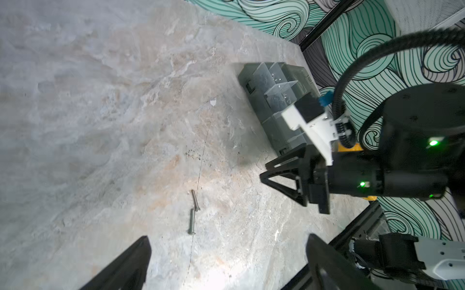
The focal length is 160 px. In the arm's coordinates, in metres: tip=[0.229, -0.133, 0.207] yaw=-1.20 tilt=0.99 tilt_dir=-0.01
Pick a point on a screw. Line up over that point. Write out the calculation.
Screw: at (196, 204)
Where the gripper would land: (165, 231)
Offset right in the picture ~ 0.045 m
Offset up in the picture ~ 0.039 m
Picture right, in the arm's axes = (cos(yaw), sin(yaw)) = (cos(-1.20), sin(-1.20)) = (0.362, -0.932)
Picture up, in the arm's axes = (-sin(yaw), cos(yaw)) = (0.932, 0.362)
Move = offset right * picture right + offset up * picture up = 0.045 * (0.362, -0.932) + 0.039 * (0.932, 0.362) = (0.053, -0.028) m
New position = tip + move = (0.229, -0.133) + (0.053, -0.028) = (0.282, -0.161) m
Distance to move = sqrt(0.053**2 + (-0.028)**2) = 0.060 m
Lined up to begin with (within 0.02 m)? 0.060 >= 0.02, so no
